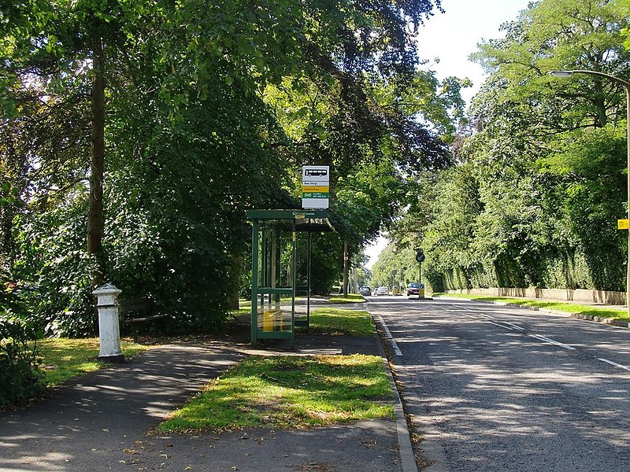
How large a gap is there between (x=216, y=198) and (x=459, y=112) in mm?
13895

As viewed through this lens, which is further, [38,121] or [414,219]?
[414,219]

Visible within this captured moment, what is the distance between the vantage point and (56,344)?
14227mm

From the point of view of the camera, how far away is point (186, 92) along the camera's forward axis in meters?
9.91

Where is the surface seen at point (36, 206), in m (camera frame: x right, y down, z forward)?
(-6.94, -0.74, 16.44)

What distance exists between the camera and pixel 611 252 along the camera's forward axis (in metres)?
33.2

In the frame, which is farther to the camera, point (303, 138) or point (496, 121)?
point (496, 121)

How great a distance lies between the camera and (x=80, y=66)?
558 inches

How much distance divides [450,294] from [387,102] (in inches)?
2116

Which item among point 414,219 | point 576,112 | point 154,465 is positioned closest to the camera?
point 154,465

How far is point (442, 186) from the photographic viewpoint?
6944 centimetres

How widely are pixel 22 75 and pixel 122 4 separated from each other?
408 centimetres

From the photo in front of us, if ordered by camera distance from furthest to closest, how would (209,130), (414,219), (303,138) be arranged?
(414,219)
(303,138)
(209,130)

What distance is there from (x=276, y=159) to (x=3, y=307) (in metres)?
10.0

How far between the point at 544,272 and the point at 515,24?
54.3 feet

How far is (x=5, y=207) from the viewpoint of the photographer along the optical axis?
15133 mm

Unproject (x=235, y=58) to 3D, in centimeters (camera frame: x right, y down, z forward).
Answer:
(-111, -249, 924)

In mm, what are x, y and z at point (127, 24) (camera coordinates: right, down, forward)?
(-3614, -4068, 12688)

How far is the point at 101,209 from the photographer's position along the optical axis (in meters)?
15.6

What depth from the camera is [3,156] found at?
1547cm

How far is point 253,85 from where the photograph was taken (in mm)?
9219

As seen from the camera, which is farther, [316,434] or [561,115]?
[561,115]

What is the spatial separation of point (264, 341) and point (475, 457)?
27.8 feet
